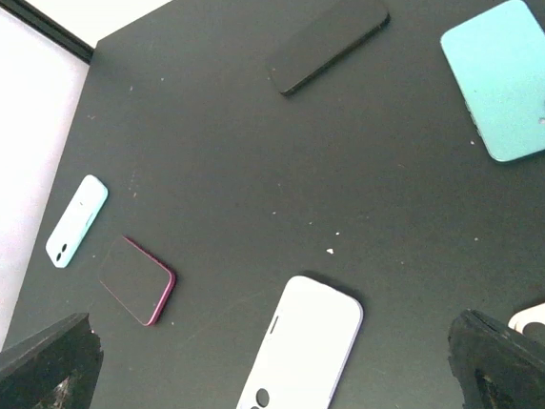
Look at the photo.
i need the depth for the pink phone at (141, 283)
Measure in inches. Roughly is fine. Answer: 19 inches from the camera.
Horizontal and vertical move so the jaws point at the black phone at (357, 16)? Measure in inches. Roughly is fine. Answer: About 4 inches right and 3 inches up.
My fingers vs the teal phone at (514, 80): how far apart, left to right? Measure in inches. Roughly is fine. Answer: 8 inches right, approximately.
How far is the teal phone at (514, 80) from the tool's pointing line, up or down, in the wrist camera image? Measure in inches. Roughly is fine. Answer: It's 1 inch up.
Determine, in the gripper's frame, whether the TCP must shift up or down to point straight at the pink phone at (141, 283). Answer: Move down.
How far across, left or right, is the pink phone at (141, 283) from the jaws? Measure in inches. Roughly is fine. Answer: 6 inches left, roughly.
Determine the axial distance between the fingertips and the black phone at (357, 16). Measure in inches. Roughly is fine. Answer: 16 inches forward.
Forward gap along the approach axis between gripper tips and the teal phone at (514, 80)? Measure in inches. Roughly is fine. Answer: That'd be 10 inches.
